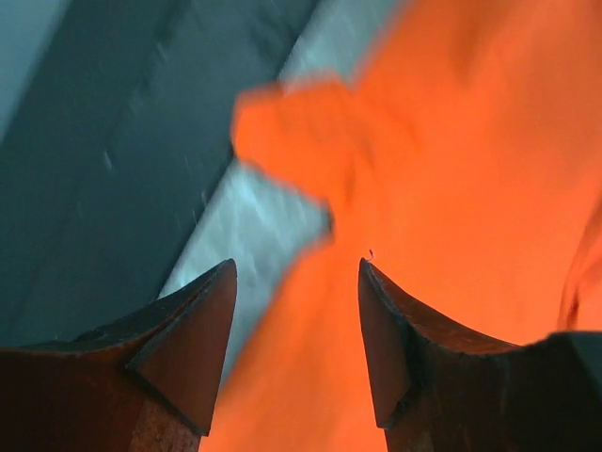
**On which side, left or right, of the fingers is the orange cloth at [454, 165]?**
right

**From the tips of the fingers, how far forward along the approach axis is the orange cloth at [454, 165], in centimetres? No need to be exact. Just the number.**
10

